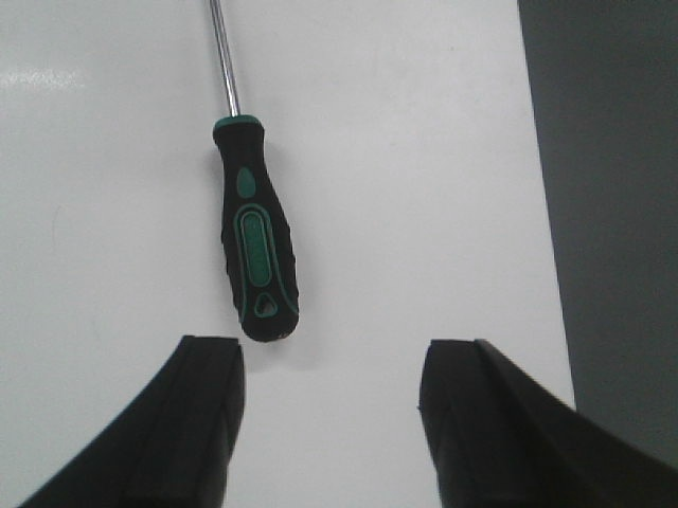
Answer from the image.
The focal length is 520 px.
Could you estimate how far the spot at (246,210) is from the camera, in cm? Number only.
26.1
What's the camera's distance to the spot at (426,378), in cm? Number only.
10.9
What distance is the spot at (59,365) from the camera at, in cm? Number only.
27.1
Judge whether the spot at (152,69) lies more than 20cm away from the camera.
Yep.
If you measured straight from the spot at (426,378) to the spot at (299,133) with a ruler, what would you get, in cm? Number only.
19.7
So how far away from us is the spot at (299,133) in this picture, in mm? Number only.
282
